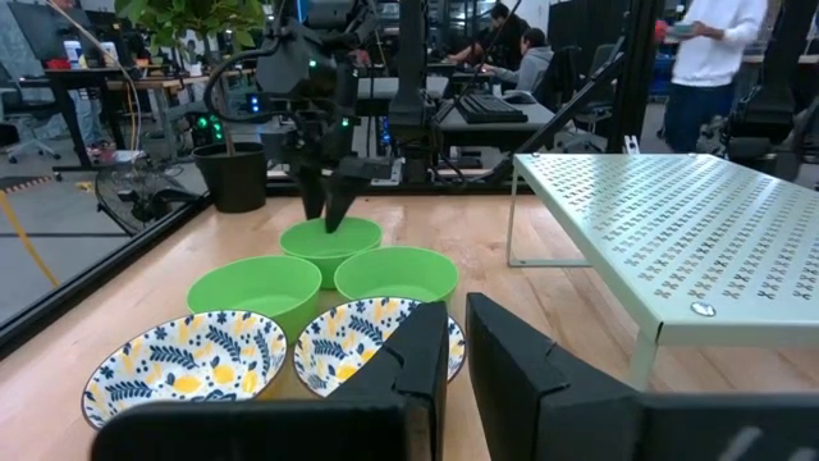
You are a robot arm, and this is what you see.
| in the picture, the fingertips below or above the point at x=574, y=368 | above |
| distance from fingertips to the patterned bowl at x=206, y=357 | 281 millimetres |
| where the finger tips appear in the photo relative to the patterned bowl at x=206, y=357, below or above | above |
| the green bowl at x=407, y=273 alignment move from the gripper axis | 17 millimetres to the left, then 140 millimetres down |
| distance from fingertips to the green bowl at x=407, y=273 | 348 millimetres |
